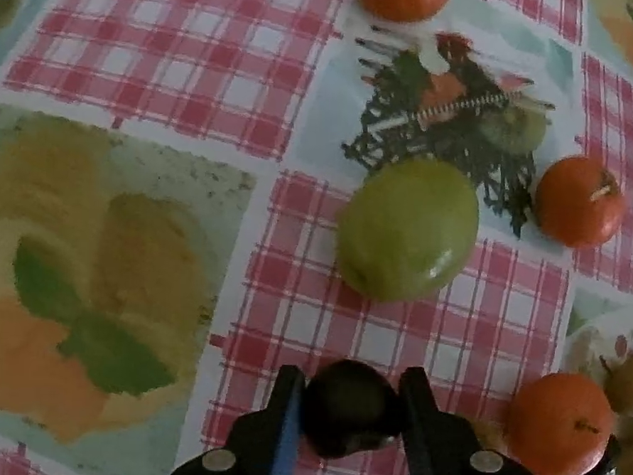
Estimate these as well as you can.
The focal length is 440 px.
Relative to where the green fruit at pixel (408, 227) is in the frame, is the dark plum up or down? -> down
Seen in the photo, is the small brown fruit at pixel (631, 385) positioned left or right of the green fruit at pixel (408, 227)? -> right
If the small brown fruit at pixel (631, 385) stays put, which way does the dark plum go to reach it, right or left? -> right
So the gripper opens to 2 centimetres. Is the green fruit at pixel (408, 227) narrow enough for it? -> no
